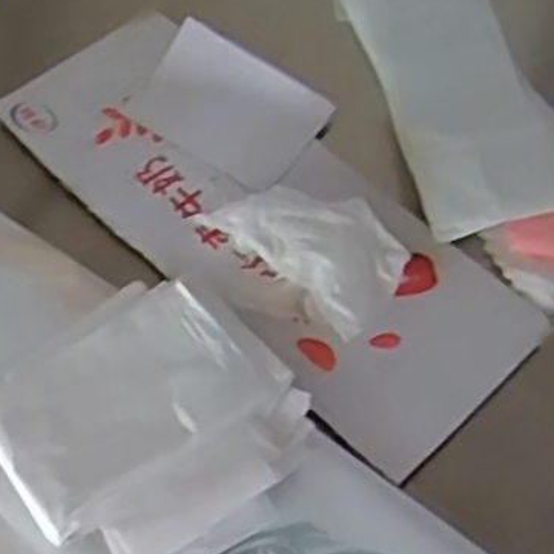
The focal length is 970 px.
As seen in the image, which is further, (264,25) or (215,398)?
(264,25)

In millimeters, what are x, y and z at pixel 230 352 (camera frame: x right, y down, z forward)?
(-24, 38, 494)

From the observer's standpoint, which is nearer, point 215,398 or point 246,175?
point 215,398

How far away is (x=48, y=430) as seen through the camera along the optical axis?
46.4 centimetres

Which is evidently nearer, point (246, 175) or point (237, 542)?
point (237, 542)

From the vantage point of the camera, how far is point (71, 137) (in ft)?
1.931

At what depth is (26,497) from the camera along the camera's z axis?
45.3 centimetres

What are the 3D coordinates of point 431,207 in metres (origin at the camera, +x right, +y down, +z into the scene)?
(0.090, -0.040, 0.564)

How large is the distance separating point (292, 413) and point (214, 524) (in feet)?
0.230

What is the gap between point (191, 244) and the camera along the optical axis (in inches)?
21.78

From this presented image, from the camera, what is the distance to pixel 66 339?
50.0 centimetres

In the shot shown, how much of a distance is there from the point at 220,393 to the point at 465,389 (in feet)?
0.434

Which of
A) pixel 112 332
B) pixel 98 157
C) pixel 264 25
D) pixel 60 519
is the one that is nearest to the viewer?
pixel 60 519

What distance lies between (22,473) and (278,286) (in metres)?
0.171

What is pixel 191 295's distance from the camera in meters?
0.509

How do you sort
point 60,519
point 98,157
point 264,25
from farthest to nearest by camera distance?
point 264,25 > point 98,157 > point 60,519

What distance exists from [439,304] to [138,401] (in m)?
0.174

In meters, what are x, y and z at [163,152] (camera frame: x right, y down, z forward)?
(-0.069, -0.075, 0.589)

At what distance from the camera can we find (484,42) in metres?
0.635

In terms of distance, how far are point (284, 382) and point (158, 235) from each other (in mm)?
123

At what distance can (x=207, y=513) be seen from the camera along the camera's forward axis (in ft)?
1.474

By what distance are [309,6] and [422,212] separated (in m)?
0.207

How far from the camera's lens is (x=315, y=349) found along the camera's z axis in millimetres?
523
